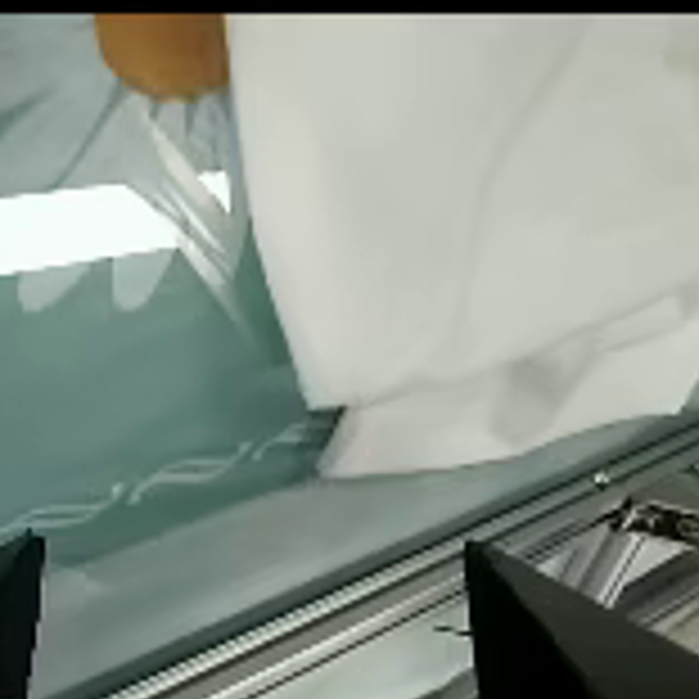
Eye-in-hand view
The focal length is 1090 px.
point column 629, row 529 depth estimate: 423 mm
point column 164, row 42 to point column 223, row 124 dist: 23 mm
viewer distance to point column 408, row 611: 374 mm
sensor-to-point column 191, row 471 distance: 262 mm
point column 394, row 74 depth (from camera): 214 mm
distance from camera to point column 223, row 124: 202 mm
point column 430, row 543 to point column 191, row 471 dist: 127 mm
